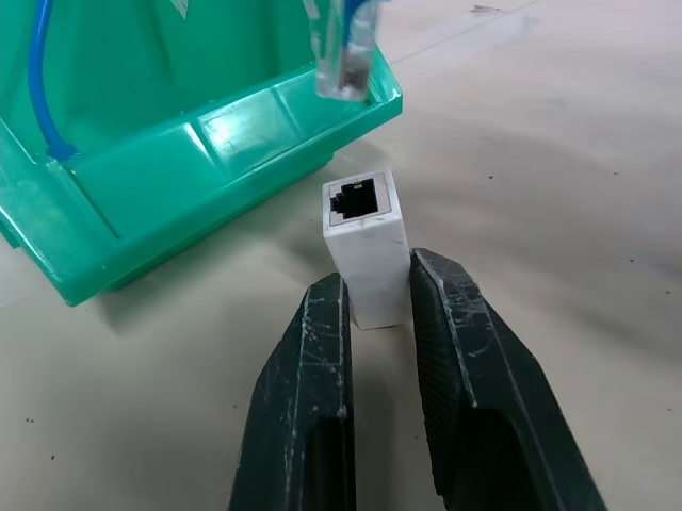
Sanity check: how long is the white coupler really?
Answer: 3.8 centimetres
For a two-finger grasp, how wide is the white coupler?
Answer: 1.6 centimetres
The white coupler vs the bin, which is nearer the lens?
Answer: the white coupler
